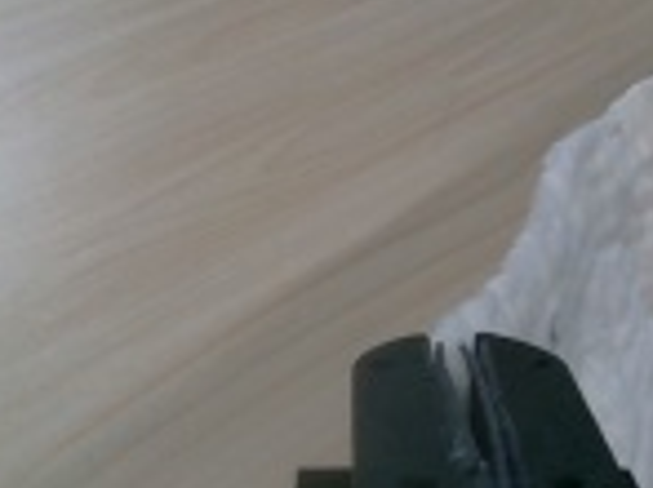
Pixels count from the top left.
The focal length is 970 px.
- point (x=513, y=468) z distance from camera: 8.2 cm
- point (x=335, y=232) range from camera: 31.1 cm
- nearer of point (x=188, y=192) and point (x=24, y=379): point (x=24, y=379)
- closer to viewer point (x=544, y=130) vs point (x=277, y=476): point (x=277, y=476)
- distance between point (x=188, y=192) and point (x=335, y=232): 5.0 cm
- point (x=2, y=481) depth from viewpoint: 22.9 cm
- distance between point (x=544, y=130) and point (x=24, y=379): 21.2 cm
